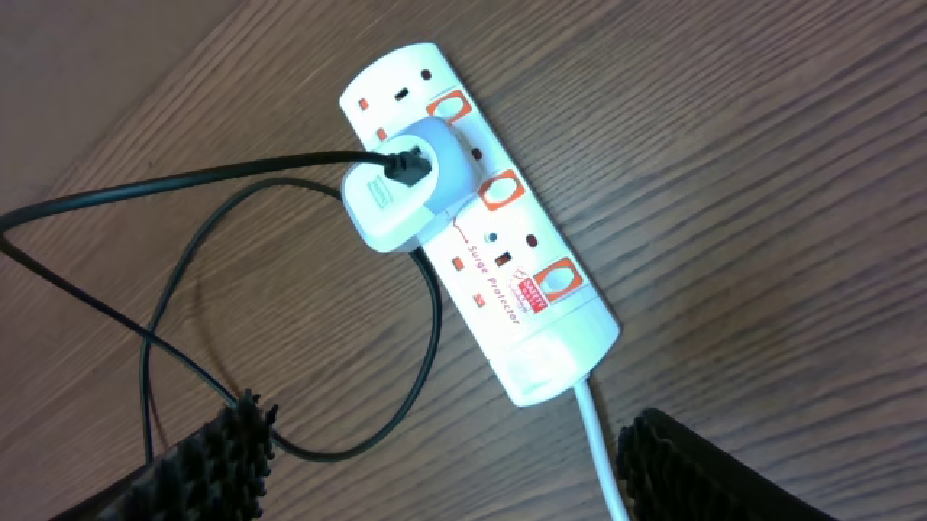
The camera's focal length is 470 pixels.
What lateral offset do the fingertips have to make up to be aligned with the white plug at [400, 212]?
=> Looks like 3.0 centimeters left.
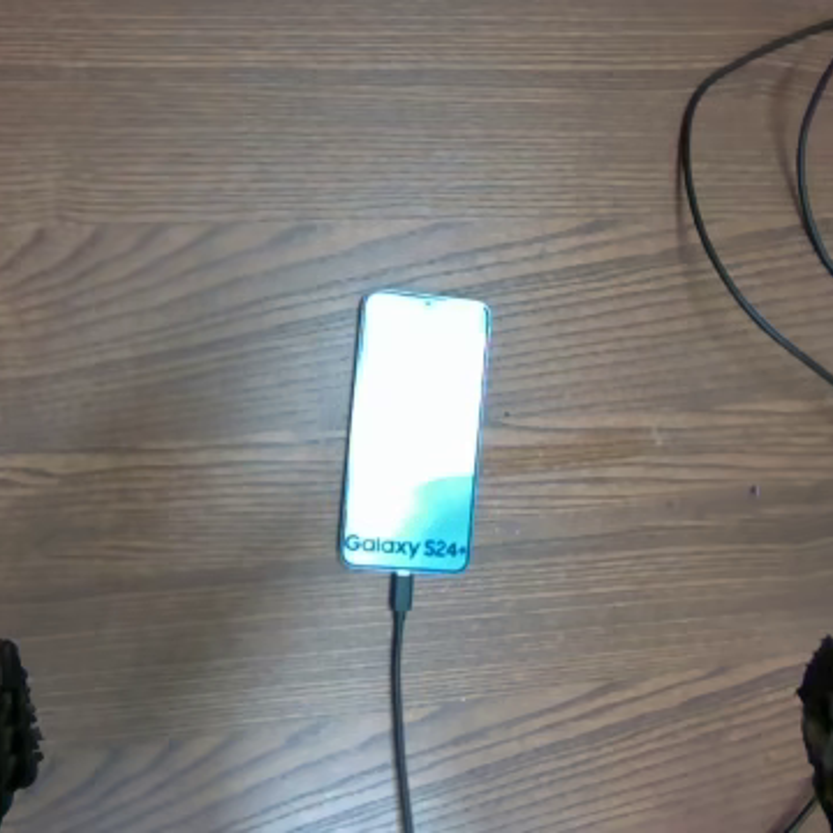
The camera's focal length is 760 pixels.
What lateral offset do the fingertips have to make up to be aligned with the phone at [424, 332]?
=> Looks like 1.8 centimeters right.
